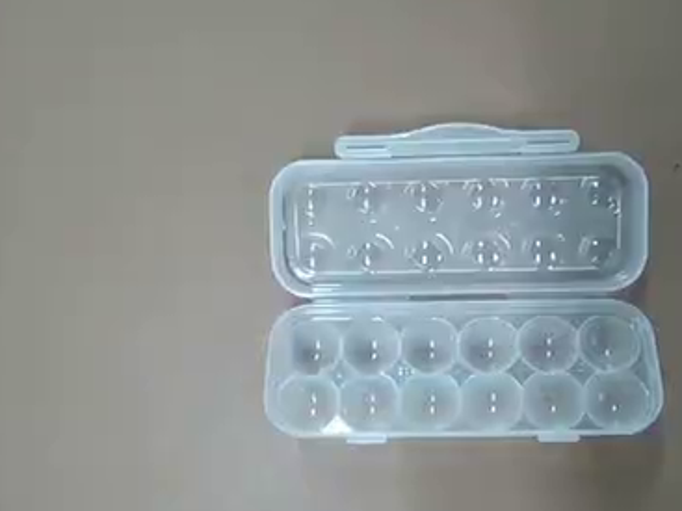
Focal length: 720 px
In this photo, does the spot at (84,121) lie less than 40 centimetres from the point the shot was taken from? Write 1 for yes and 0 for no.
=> 0
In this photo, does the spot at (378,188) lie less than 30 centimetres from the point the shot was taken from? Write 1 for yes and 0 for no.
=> 0
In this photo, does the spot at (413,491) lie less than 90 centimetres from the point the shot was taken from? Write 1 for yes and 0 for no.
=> 1
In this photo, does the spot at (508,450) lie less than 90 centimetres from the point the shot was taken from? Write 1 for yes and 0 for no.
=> 1
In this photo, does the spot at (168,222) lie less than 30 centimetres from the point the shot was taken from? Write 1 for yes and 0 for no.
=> 0
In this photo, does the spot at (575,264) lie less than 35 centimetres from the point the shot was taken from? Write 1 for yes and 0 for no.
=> 0
